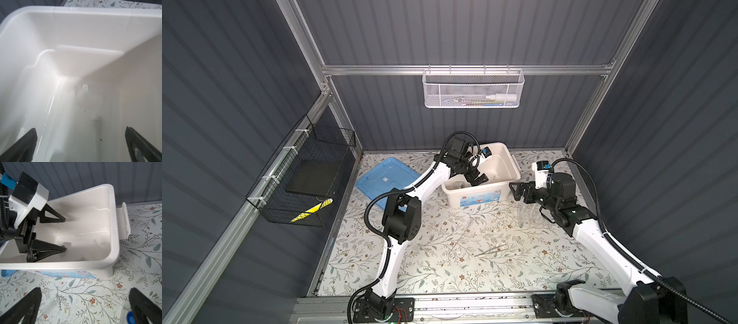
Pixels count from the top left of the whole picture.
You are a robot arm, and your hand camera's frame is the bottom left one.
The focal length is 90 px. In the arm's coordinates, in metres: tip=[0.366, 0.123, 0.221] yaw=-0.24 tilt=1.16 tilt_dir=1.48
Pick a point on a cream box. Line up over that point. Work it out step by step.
Cream box: pixel (58, 266)
Spot straight below the gripper: (108, 307)
Error right in the image ≈ -0.062 m
Error up in the image ≈ 0.051 m
Image right, in the arm's axes = (cos(yaw), sin(yaw)) = (cos(-0.24), sin(-0.24)) = (0.971, -0.238)
Image up, in the arm's axes = (-sin(yaw), cos(yaw)) = (0.238, 0.971)
Move = error right × image right + error up × image up = -0.062 × (0.971, -0.238) + 0.051 × (0.238, 0.971) = (-0.048, 0.064) m
Target = tip + move = (0.366, 0.123) + (-0.048, 0.064) = (0.318, 0.187) m
Distance to move = √((-0.048)² + 0.064²) = 0.080 m
Lined up already (within 0.02 m)? 0.080 ≥ 0.02, so no
